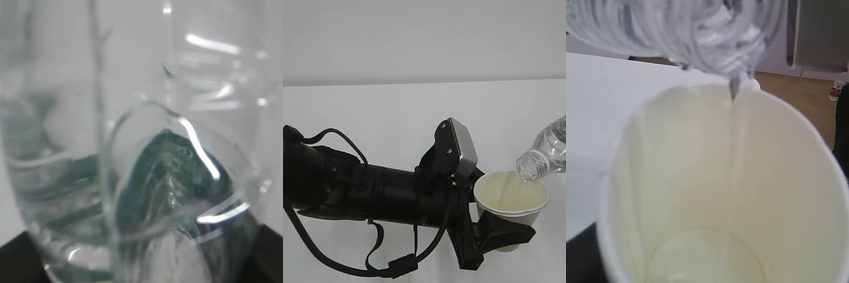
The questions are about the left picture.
the surface at (50,44) depth value: 28 cm
camera depth of the surface at (46,58): 28 cm
direct distance the surface at (5,10)–the surface at (46,58): 6 cm
